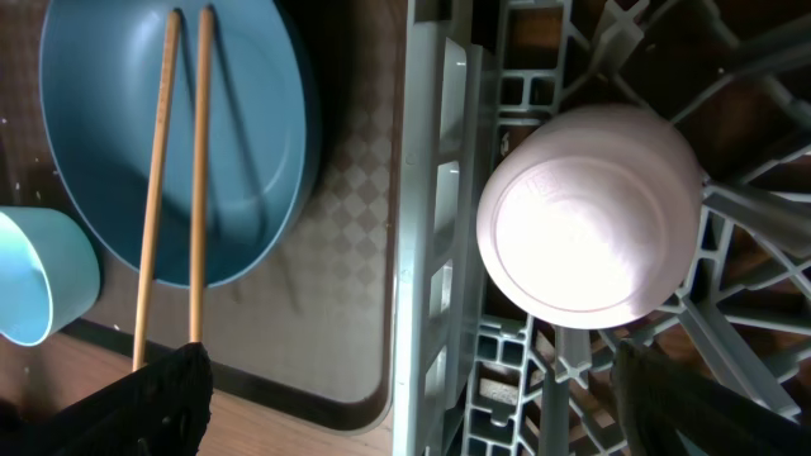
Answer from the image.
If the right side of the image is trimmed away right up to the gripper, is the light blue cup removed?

no

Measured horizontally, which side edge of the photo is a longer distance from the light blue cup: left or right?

right

